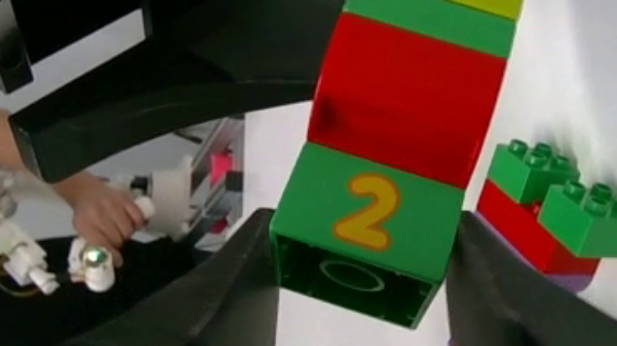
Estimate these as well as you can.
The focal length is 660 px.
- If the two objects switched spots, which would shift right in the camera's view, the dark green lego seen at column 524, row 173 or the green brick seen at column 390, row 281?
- the green brick
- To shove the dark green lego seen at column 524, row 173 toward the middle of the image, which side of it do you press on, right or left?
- right
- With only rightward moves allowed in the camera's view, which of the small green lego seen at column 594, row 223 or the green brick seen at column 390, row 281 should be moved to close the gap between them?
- the green brick
